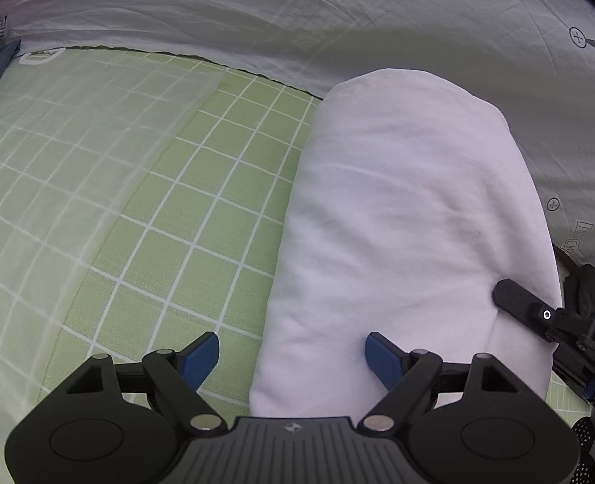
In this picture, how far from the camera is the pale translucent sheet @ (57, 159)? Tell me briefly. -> Estimated at 191 mm.
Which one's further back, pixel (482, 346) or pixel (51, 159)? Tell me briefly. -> Looks like pixel (51, 159).
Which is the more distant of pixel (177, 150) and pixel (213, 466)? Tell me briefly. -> Pixel (177, 150) is more distant.
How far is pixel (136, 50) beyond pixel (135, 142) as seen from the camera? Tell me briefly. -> 67 mm.
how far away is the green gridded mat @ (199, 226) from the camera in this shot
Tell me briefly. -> Looks like 212 mm.
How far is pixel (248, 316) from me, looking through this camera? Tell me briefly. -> Around 195 mm.
